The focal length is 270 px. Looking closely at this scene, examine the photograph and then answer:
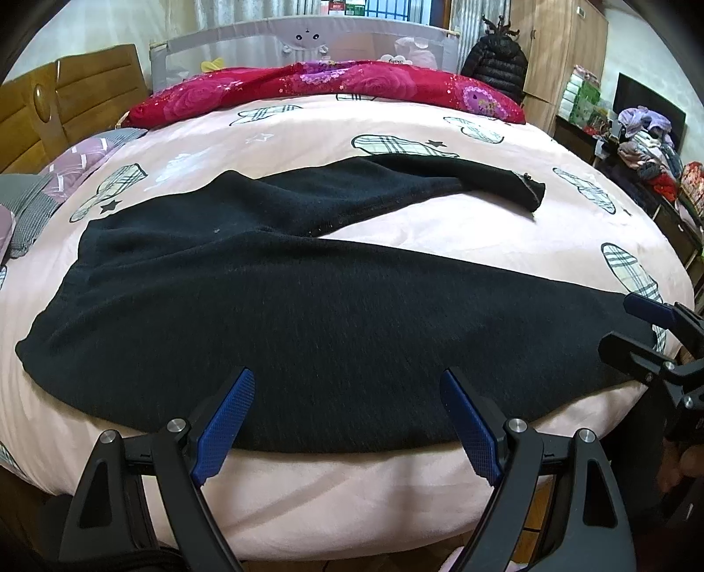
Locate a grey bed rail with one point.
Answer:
[307, 39]

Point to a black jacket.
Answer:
[502,66]

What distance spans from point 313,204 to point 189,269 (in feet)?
0.454

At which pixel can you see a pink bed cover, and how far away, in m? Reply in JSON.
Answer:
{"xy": [440, 246], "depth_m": 0.255}

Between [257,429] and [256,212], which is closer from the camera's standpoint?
[257,429]

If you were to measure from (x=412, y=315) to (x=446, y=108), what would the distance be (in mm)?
1024

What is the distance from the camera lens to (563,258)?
11.38 inches

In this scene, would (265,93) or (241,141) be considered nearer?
(241,141)

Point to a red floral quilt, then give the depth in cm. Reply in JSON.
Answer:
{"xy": [330, 83], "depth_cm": 75.3}

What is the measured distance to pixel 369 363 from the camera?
16.9 cm

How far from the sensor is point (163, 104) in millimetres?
648

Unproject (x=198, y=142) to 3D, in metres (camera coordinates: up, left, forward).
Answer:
(0.386, 0.368, 0.527)

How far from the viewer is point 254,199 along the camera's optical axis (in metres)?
0.287

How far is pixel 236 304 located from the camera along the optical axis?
0.187m

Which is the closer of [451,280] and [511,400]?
[511,400]

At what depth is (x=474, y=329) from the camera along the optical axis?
182 millimetres

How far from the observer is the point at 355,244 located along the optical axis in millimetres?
221

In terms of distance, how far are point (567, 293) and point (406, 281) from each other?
0.177 m

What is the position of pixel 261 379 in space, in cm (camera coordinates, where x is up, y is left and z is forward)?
(-5.2, 5.3, 16.0)

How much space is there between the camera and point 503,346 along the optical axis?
17.6cm

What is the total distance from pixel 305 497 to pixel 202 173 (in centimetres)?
50.6
